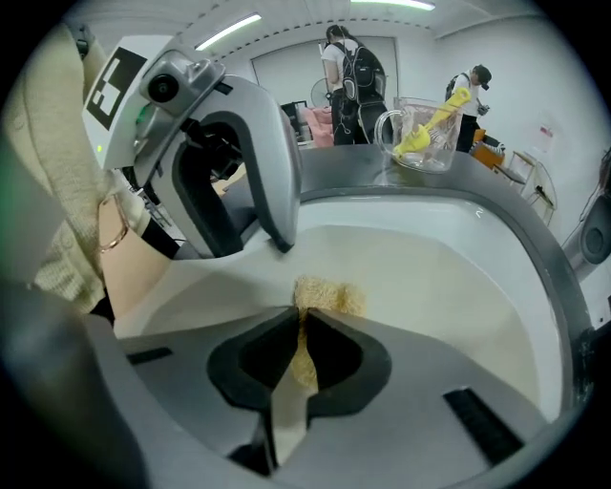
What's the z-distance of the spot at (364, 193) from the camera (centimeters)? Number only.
14.6
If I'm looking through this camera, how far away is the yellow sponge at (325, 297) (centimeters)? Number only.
11.8
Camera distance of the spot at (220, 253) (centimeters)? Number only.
8.0
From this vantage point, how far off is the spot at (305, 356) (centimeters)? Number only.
10.7
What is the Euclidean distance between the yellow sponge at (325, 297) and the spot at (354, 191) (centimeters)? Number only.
11.1
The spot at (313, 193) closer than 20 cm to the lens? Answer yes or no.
yes
